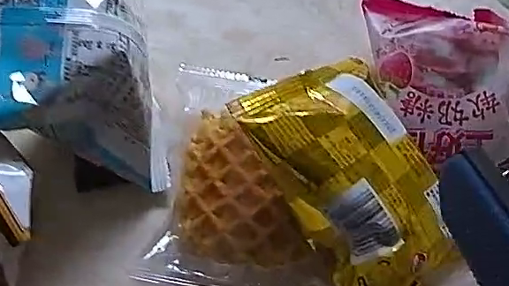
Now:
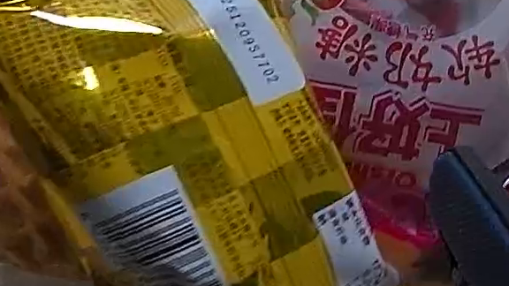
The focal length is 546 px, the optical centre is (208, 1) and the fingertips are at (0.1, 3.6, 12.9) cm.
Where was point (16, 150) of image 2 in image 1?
[249, 193]
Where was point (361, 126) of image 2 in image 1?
[430, 149]
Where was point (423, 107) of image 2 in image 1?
[461, 134]
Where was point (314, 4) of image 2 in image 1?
[395, 86]
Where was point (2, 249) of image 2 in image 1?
[242, 255]
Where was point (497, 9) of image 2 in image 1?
[495, 73]
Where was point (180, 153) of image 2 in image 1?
[365, 171]
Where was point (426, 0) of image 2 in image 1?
[455, 75]
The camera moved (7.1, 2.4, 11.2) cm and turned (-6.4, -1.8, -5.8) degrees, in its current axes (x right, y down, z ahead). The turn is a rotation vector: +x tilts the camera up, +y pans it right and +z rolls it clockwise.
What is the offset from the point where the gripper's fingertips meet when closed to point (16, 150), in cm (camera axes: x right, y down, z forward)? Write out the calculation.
In image 1: (249, 193)
Lens distortion: large, but it mostly cancels out here
Corrected for the turn = (249, 193) rotated by (6.4, 1.8, 5.8) degrees = (249, 131)
Parallax in x = 249 − 16 = 233 px
Pixels from centre = 249 − 208 = 41 px
Depth = (focal length × move right − pixels from centre × move ahead) ÷ parallax = (546 × 7.1 − 41 × 11.2) ÷ 233 = (3876.6 − 459.2) ÷ 233 = 3417.4 ÷ 233 = 14.7 cm
Right of the camera ≈ -5.6 cm
Down from the camera ≈ 4.3 cm
Offset = (right, down, depth) − fingertips = (-5.6, 4.3, 14.7) − (0.1, 3.6, 12.9) = (-5.7, 0.7, 1.8) cm
Between the fingers? no
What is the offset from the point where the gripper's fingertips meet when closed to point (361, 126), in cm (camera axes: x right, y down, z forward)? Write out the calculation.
In image 1: (430, 149)
Lens distortion: too large to triangulate
Estimated depth ≈ 14.5 cm
Right of the camera ≈ 4.3 cm
Down from the camera ≈ 3.5 cm
Offset = (right, down, depth) − fingertips = (4.3, 3.5, 14.5) − (0.1, 3.6, 12.9) = (4.2, -0.1, 1.6) cm
Between the fingers? no
